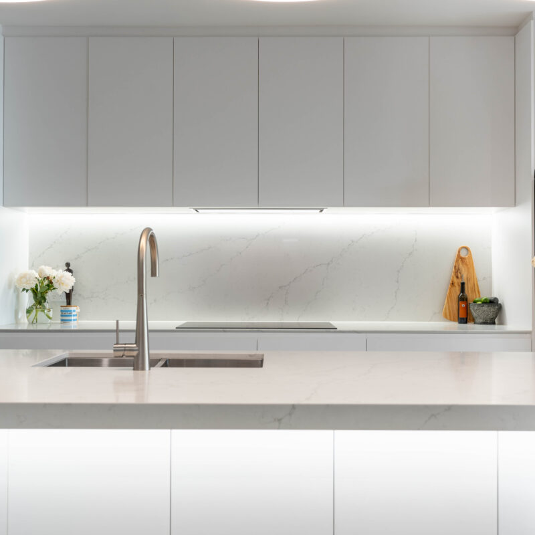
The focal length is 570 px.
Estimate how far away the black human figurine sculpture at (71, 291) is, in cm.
362.1
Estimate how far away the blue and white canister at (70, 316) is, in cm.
344.9
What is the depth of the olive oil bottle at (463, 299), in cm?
346.5
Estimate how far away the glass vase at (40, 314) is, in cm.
346.7
